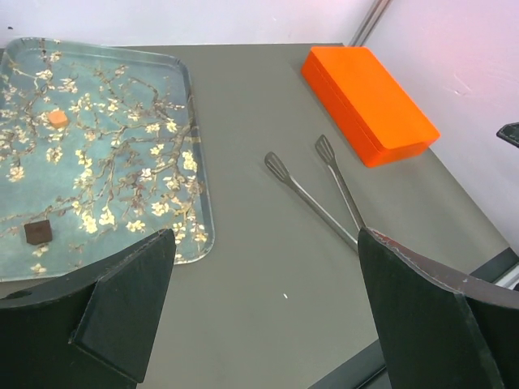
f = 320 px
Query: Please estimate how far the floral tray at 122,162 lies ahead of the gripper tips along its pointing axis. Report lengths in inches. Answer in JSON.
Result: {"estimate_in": 11}
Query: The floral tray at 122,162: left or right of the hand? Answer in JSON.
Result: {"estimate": "left"}
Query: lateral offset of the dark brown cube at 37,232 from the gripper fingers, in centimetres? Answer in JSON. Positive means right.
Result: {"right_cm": -28}
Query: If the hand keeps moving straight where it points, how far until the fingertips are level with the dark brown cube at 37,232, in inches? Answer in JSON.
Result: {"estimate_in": 5}
